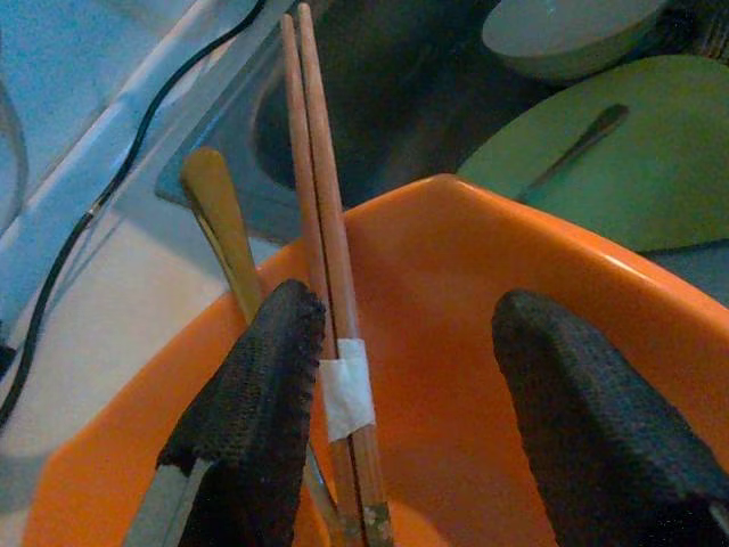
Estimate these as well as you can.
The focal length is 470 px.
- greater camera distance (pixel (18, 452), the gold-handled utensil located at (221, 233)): pixel (18, 452)
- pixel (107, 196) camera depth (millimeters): 360
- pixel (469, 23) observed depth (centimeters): 46.6
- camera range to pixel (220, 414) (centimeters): 6.4
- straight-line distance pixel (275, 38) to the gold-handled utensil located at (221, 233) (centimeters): 28.7
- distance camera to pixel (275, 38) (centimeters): 36.7
